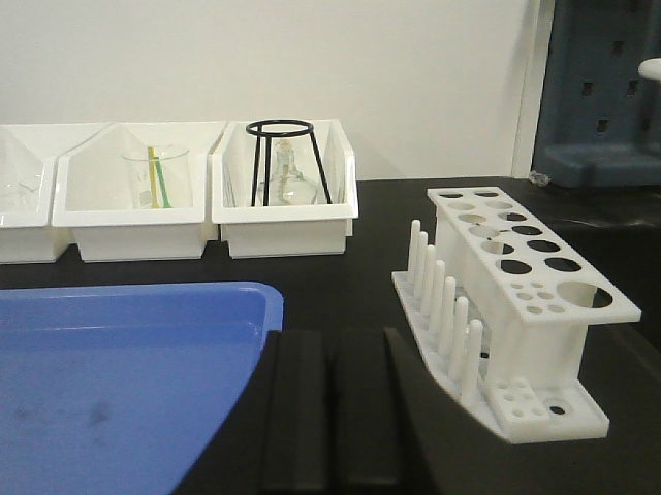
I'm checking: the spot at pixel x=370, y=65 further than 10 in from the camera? Yep.
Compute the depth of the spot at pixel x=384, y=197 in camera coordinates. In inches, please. 29.6 in.
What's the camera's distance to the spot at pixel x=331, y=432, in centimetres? 8.0 cm.
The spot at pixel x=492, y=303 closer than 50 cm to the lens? Yep.
